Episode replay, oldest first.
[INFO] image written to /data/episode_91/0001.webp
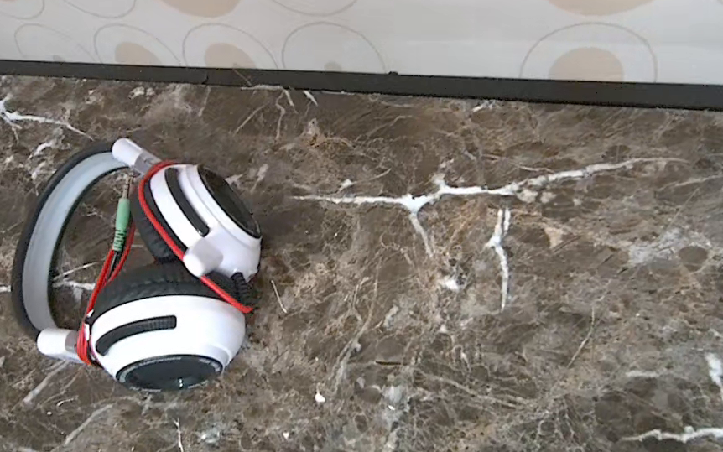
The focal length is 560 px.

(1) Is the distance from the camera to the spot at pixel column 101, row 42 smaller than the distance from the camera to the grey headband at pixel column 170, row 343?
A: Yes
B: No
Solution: B
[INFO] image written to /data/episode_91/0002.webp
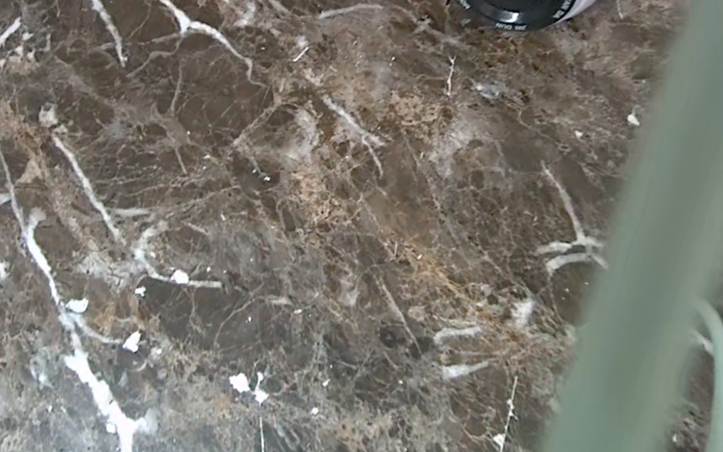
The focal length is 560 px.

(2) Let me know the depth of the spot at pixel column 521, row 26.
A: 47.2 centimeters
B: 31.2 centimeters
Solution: B
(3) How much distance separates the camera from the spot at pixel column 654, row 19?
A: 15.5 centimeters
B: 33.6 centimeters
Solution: B
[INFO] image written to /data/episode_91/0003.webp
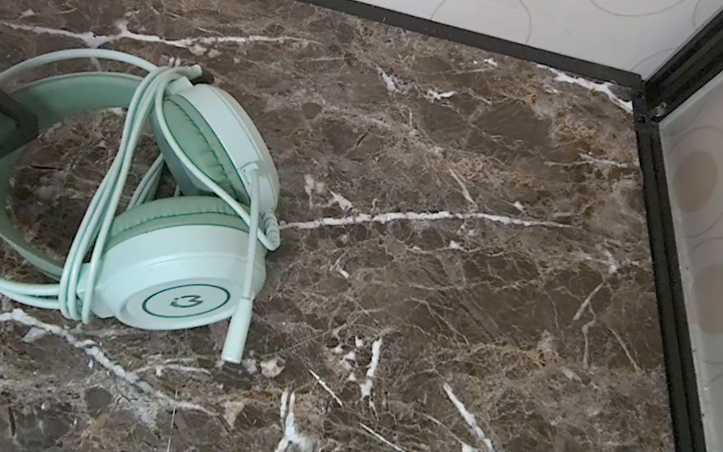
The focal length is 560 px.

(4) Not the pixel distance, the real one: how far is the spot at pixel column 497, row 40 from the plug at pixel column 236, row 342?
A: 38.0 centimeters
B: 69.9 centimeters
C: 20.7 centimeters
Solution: A
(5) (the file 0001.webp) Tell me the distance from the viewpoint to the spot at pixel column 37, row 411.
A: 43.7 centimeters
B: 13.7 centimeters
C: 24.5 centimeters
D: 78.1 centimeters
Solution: A
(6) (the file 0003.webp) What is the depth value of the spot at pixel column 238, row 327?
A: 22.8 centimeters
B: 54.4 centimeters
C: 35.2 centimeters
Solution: C
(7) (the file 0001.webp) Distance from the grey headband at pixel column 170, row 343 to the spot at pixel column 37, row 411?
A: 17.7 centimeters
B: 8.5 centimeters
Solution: A
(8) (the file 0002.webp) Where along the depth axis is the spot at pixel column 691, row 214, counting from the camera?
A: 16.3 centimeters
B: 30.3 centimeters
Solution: B
